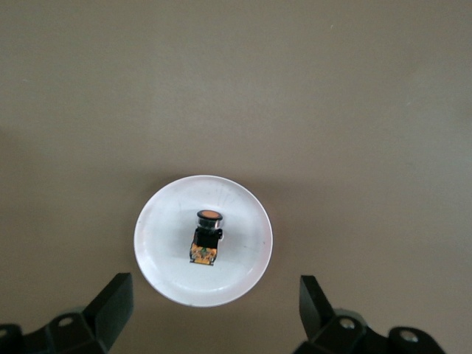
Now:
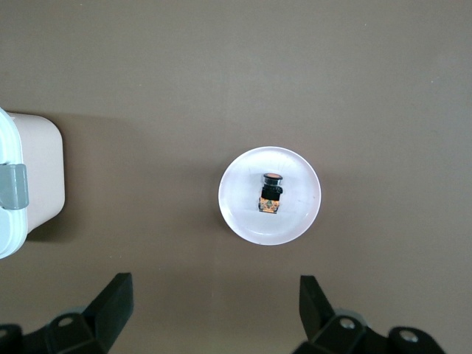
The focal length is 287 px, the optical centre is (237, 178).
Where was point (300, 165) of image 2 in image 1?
[247, 201]
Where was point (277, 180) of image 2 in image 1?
[215, 221]
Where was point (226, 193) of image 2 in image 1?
[147, 235]
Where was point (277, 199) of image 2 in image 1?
[214, 246]
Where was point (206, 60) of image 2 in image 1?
[124, 54]
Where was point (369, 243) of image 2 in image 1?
[332, 301]
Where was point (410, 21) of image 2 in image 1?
[384, 28]
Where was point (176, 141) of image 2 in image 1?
[78, 162]
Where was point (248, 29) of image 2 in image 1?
[182, 17]
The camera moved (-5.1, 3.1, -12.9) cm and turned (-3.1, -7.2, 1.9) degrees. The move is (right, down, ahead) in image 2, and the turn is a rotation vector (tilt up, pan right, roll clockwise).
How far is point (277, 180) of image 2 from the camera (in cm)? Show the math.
Match in image 1: (215, 221)
Lens distortion: small
With the camera's turn undone = (215, 221) rotated by (3.1, 7.2, -1.9) degrees = (252, 205)
Shift in x = 252 - 277 = -25 px
Pixels from centre = 252 - 237 = 15 px
Depth = (focal length · move right - pixels from centre · move ahead) / shift = (287 · (-5.1) - 15 · (-12.9)) / (-25) = (-1463.7 - (-193.5)) / (-25) = -1270.2 / (-25) = 50.8 cm
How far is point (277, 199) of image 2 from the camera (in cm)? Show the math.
Match in image 1: (214, 246)
Lens distortion: small
With the camera's turn undone = (214, 246) rotated by (3.1, 7.2, -1.9) degrees = (252, 230)
Shift in y = 230 - 199 = 31 px
Pixels from centre = 230 - 178 = 52 px
Depth = (focal length · move down - pixels from centre · move ahead) / shift = (287 · 3.1 - 52 · (-12.9)) / 31 = (889.7 - (-670.8)) / 31 = 1560.5 / 31 = 50.3 cm
